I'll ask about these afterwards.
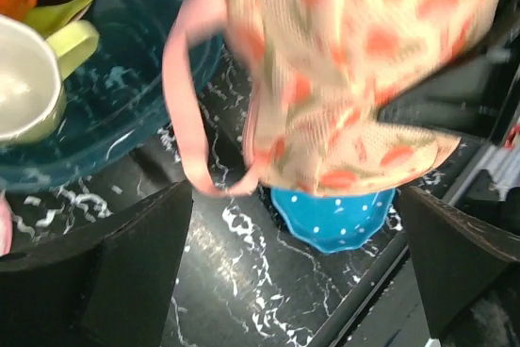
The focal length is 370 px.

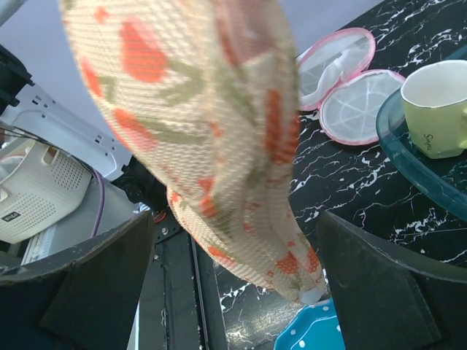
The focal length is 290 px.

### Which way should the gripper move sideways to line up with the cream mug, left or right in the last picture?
right

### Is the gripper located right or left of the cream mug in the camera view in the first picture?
right

